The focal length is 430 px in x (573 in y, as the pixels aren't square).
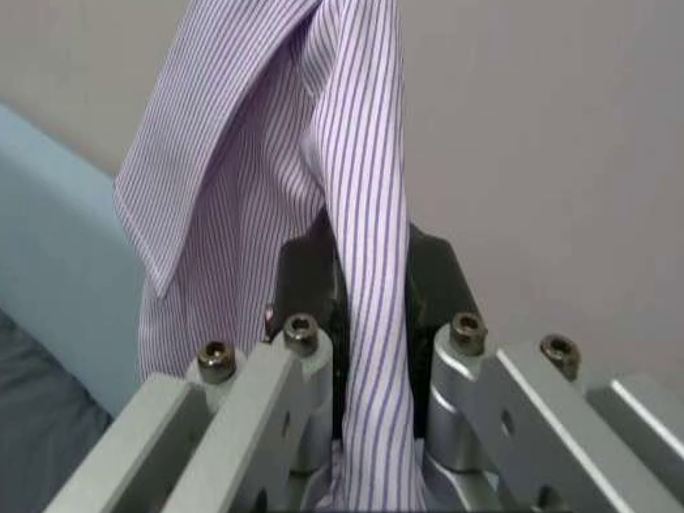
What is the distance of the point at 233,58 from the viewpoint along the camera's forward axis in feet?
0.46

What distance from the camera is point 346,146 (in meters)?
0.12

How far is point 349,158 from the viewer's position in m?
0.12

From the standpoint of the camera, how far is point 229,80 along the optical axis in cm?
14.1

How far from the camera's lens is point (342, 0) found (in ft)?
0.42

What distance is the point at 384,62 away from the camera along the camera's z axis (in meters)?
0.13

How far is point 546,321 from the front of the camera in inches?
25.66

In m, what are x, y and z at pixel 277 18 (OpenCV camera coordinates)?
(-0.021, -0.058, 0.135)

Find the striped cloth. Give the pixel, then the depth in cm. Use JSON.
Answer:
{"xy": [355, 183], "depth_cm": 12.2}

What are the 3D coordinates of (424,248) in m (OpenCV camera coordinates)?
(0.023, -0.002, 0.122)

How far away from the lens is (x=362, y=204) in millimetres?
120
